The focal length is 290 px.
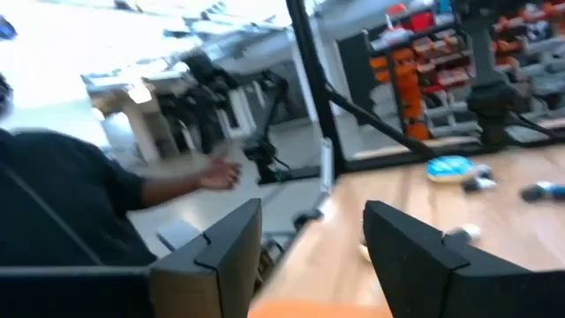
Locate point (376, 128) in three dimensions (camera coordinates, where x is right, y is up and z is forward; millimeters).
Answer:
(228, 78, 703)

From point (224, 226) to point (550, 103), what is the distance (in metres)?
2.38

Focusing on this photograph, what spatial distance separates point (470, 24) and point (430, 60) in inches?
70.41

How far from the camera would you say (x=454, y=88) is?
204.2cm

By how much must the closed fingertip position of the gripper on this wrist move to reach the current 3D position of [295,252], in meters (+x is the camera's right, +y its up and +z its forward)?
(0.008, -0.137, 0.373)

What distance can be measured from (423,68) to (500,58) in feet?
1.60

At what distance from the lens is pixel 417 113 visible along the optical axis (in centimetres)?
237.2

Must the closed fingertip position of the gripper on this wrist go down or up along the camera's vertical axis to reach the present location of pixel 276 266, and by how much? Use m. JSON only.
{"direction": "down", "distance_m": 0.150}

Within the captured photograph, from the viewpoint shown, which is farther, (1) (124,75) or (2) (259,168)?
(1) (124,75)

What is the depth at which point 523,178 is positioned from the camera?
482 mm

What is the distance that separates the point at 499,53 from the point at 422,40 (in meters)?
0.50

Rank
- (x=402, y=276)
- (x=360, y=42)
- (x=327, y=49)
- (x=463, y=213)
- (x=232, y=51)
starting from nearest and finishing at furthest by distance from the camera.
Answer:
(x=402, y=276)
(x=463, y=213)
(x=360, y=42)
(x=327, y=49)
(x=232, y=51)

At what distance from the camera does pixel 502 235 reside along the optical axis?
36.8 centimetres

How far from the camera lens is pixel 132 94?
462.4cm

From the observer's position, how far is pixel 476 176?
1.753 ft

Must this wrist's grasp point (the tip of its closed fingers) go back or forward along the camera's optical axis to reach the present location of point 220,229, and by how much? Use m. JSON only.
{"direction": "back", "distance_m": 0.031}

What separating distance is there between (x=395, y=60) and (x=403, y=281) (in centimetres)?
258.5

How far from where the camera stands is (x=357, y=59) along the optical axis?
12.919 ft

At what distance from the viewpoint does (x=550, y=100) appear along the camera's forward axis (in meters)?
1.74

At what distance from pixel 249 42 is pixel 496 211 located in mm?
5495

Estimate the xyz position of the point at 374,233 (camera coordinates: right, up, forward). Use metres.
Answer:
(0.030, -0.024, 0.094)

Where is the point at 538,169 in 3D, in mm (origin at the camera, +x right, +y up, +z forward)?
(449, -16, 499)

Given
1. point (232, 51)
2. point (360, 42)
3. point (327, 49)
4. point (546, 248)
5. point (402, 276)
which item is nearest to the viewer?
point (402, 276)

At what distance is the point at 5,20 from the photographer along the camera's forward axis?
3.31 metres

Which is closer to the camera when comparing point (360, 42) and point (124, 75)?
point (360, 42)

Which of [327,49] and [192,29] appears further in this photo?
[327,49]

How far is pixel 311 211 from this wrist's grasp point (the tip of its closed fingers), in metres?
0.50
